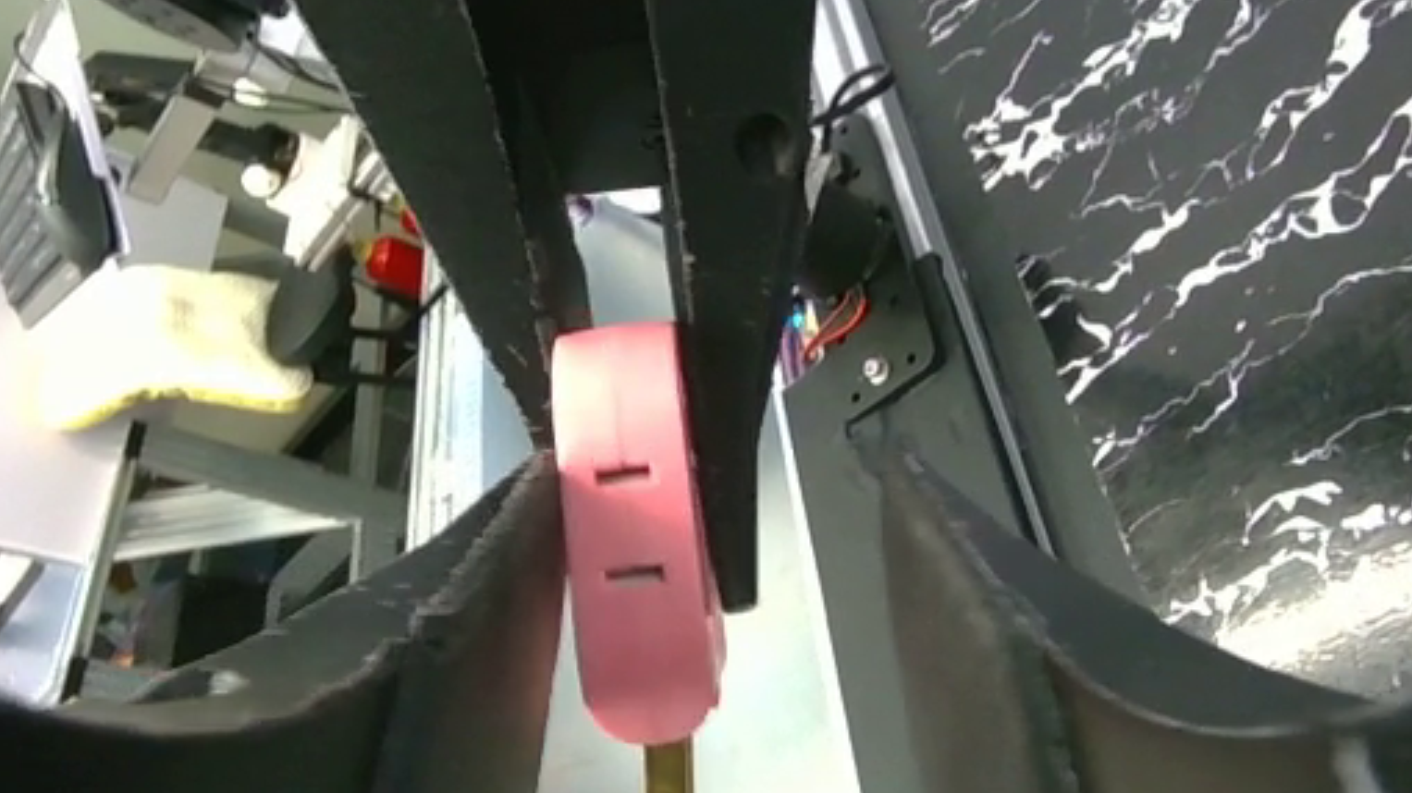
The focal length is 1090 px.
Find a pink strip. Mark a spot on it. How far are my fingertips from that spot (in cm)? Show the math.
Where the fingertips would meet: at (724, 469), depth ≈ 14.9 cm
Pink strip: at (650, 633), depth ≈ 13.5 cm
Forward = object depth - fingertip depth = 13.5 - 14.9 = -1.4 cm
Right of the fingertips ≈ -0.9 cm
Down from the fingertips ≈ 1.9 cm
Straight-line distance = sqrt(forward^2 + right^2 + down^2) = sqrt((-1.4)^2 + (-0.9)^2 + 1.9^2) = 2.5 cm
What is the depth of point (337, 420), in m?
2.88
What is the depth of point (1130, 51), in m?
0.54
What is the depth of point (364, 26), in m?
0.12
